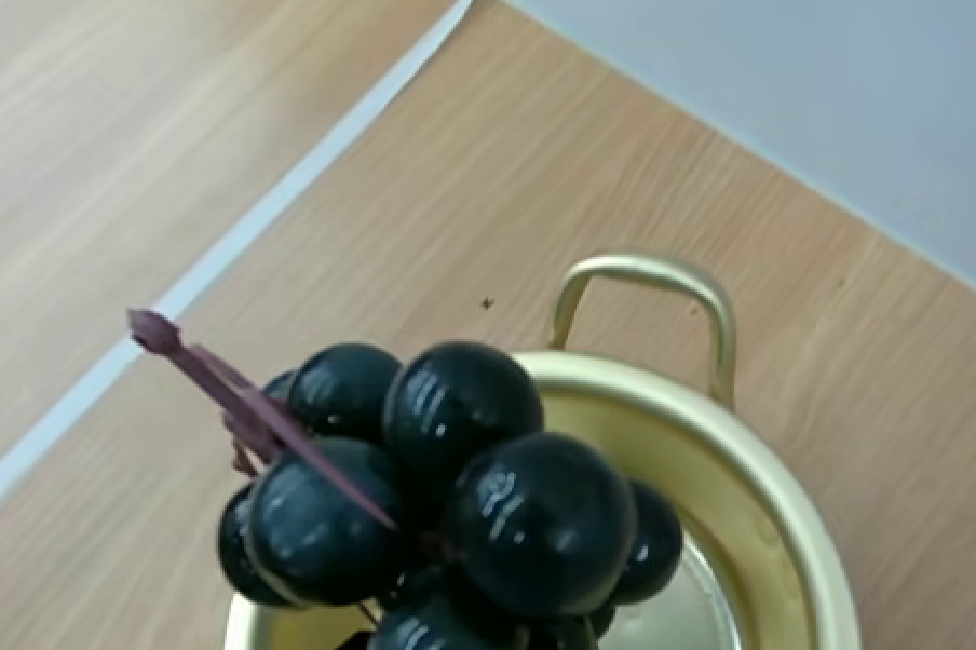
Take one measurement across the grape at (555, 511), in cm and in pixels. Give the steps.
Physical span ≈ 2.2 cm
Edges: (487, 594), (600, 457)
Span in the image = sqrt((600 - 487)^2 + (594 - 457)^2) = 178 px
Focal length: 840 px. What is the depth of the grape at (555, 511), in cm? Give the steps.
Distance from the camera = focal length * physical span / span in the image = 840 * 2.2 / 178 = 10.4 cm
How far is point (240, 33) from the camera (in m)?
0.387
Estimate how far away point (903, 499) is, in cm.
28.7
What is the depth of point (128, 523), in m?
0.317
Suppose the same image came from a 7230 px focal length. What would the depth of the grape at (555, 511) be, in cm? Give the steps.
Distance from the camera = focal length * physical span / span in the image = 7230 * 2.2 / 178 = 89.4 cm
